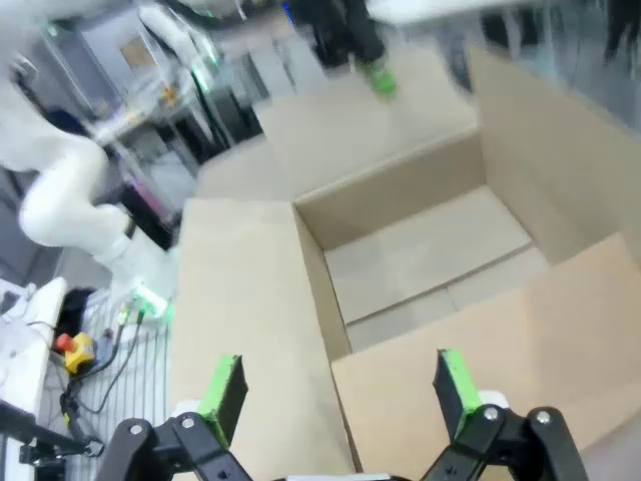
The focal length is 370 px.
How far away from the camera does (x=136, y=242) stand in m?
0.757

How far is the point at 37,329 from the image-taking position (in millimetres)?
831

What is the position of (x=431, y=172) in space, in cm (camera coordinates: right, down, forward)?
(17.6, -11.8, 52.3)

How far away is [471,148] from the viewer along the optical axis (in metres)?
0.501

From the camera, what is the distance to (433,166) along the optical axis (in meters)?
0.518

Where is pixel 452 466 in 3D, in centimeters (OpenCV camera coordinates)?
(3.5, 5.4, 7.7)

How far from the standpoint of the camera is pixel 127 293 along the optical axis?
2.562 feet

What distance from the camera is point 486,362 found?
224mm

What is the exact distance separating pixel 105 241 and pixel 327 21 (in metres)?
0.613

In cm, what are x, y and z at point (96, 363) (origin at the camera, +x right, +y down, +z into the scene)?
(-55.2, 28.3, 78.5)

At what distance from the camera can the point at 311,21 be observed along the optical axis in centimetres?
35.0

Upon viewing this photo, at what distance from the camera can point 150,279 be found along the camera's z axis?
2.584 feet

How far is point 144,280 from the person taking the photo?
2.547ft
